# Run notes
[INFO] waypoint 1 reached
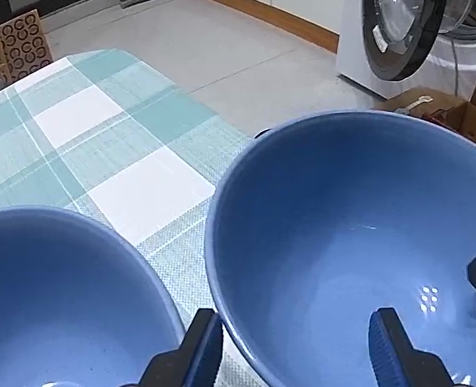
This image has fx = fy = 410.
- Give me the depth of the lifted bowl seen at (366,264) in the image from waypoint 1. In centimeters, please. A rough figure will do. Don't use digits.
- twenty-two centimetres
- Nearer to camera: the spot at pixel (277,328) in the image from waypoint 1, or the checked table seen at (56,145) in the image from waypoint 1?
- the spot at pixel (277,328) in the image from waypoint 1
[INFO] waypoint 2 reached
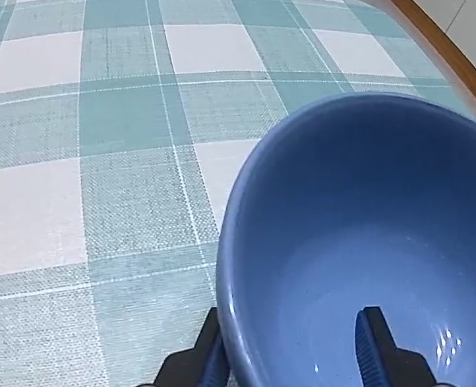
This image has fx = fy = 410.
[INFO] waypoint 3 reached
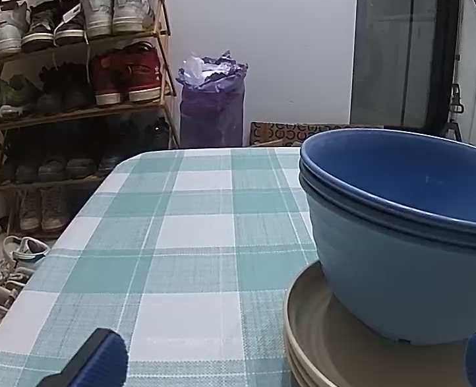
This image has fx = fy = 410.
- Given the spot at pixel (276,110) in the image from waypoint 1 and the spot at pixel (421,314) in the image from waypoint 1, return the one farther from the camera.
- the spot at pixel (276,110) in the image from waypoint 1
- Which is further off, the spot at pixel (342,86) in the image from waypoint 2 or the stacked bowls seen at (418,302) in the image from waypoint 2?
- the spot at pixel (342,86) in the image from waypoint 2
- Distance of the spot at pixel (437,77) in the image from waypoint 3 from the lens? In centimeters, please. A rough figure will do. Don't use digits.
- two hundred one centimetres
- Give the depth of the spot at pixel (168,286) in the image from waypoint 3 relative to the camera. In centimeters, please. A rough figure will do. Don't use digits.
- thirty-two centimetres
